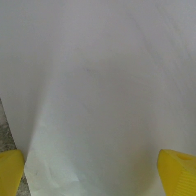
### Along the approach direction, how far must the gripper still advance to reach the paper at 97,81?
3.3 cm

